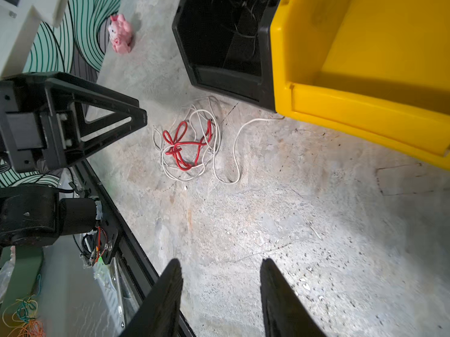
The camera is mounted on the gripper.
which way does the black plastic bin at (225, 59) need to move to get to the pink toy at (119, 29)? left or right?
Left.
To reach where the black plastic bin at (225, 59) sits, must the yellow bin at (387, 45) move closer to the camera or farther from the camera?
Farther.
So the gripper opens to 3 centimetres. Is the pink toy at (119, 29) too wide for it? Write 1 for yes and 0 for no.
1
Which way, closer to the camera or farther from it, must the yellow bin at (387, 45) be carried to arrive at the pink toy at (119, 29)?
Farther.
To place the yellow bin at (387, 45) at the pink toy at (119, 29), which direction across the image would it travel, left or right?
Left.
